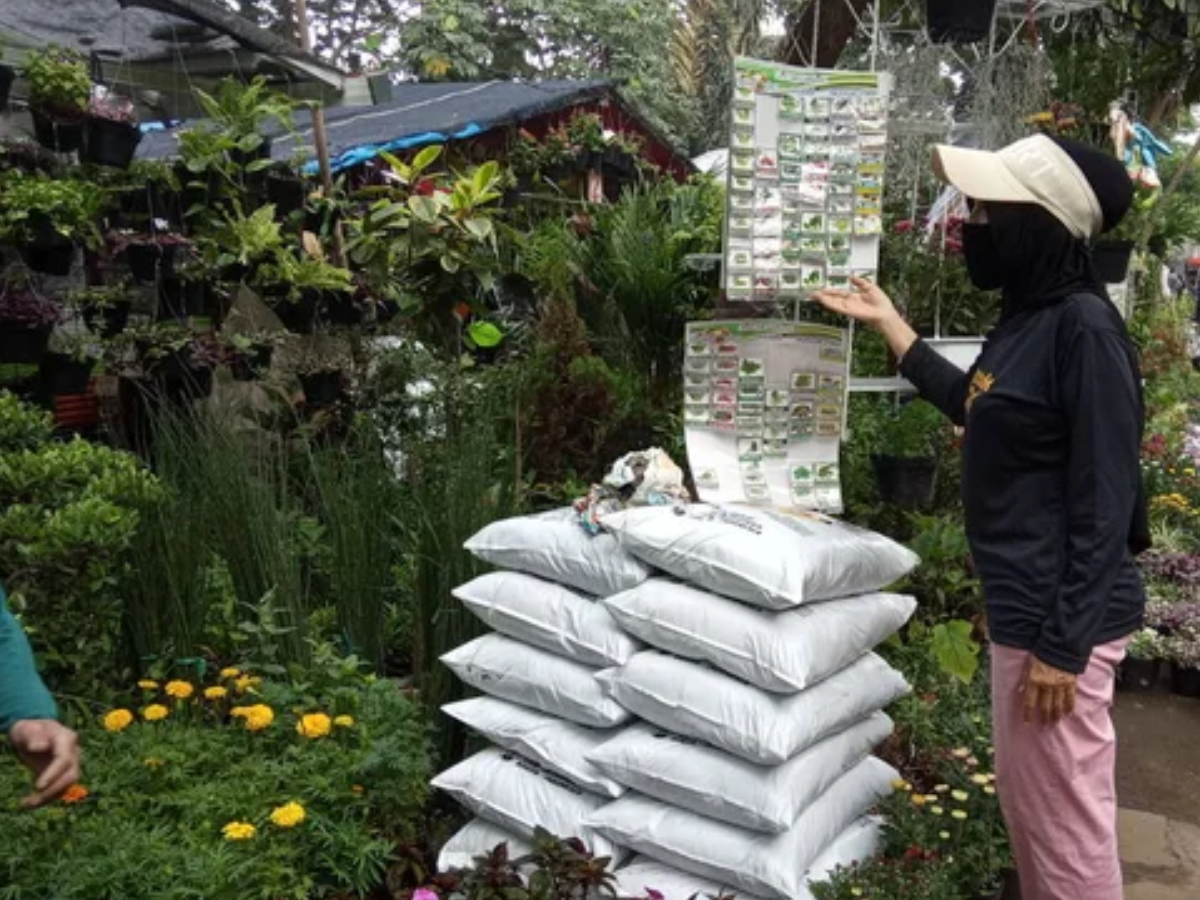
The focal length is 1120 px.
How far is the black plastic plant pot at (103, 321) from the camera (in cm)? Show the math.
Endpoints: (82, 315), (129, 315)
True size ≈ 17.5 cm
Apparent size = 129 - 82 = 47 px
Distance = focal length · true size / apparent size = 1120 · 17.5 / 47 = 417.0 cm
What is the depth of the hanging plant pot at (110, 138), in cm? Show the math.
Endpoints: (83, 133), (140, 143)
True size ≈ 20.9 cm
Apparent size = √((140 - 83)² + (143 - 133)²) = 58 px
Distance = focal length · true size / apparent size = 1120 · 20.9 / 58 = 403.6 cm
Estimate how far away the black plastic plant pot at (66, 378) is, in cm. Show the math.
Endpoints: (38, 375), (91, 375)
True size ≈ 17.7 cm
Apparent size = 91 - 38 = 53 px
Distance = focal length · true size / apparent size = 1120 · 17.7 / 53 = 374.0 cm
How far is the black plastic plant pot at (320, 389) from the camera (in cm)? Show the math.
Endpoints: (299, 381), (347, 381)
True size ≈ 18.0 cm
Apparent size = 347 - 299 = 48 px
Distance = focal length · true size / apparent size = 1120 · 18.0 / 48 = 420.0 cm
